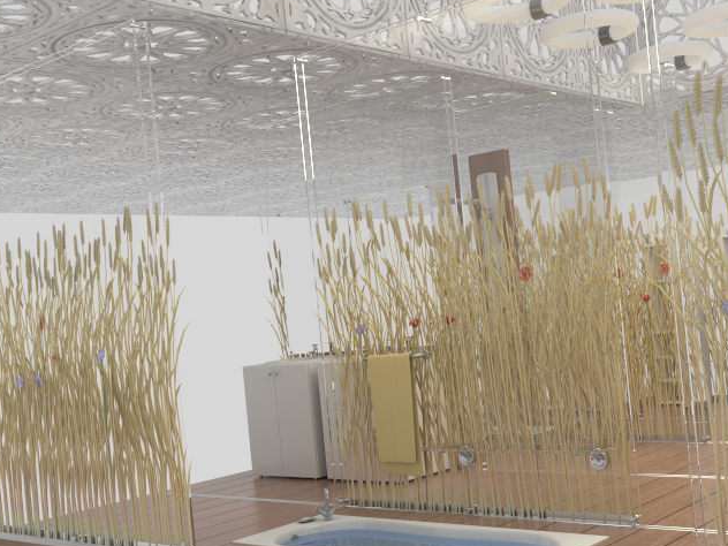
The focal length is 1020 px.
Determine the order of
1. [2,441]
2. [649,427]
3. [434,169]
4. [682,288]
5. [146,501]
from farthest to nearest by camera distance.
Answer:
[649,427]
[2,441]
[434,169]
[146,501]
[682,288]

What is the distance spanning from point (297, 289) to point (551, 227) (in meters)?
3.07

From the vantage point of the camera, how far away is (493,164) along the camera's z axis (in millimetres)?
5124

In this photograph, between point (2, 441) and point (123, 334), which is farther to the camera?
point (2, 441)

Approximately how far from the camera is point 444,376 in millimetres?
5344

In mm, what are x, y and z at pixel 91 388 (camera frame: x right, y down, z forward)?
(-1416, 601, 5219)

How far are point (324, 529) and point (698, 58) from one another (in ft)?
10.5

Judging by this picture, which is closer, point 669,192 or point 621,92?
point 669,192

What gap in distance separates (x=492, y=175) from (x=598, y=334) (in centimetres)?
95

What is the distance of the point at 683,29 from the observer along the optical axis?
3.23 m

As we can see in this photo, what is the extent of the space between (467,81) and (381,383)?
1633 millimetres

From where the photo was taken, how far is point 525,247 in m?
5.02

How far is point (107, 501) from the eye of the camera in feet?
16.9

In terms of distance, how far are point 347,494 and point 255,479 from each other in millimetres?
1512

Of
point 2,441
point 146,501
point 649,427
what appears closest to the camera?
point 146,501

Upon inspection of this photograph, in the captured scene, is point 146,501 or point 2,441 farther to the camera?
point 2,441

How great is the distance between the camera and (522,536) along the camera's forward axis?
15.7ft

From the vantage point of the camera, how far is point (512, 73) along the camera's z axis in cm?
505

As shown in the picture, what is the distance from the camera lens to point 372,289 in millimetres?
5624

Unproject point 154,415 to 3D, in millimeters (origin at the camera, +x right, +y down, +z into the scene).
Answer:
(-1017, 692, 4899)

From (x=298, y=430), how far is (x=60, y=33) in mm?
3007

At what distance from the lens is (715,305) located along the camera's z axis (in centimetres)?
319

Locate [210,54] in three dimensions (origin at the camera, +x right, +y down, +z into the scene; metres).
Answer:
(-0.96, -1.36, 6.39)
